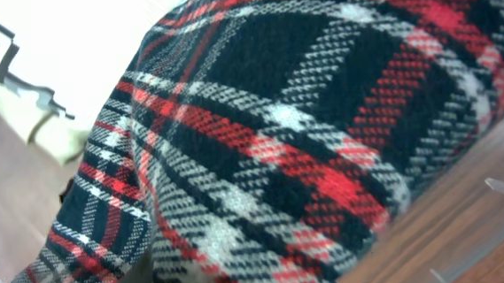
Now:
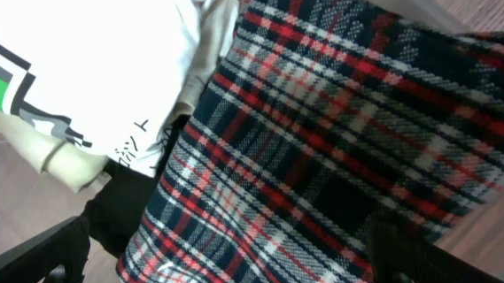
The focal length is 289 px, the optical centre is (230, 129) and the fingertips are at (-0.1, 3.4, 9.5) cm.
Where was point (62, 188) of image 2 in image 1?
[49, 162]
